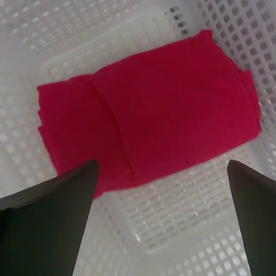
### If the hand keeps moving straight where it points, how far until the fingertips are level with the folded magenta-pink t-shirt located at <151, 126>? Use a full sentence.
In the gripper's forward direction, the gap from the tips to the folded magenta-pink t-shirt located at <151, 126> measures 6.7 cm.

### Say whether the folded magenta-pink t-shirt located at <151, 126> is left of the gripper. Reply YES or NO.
YES

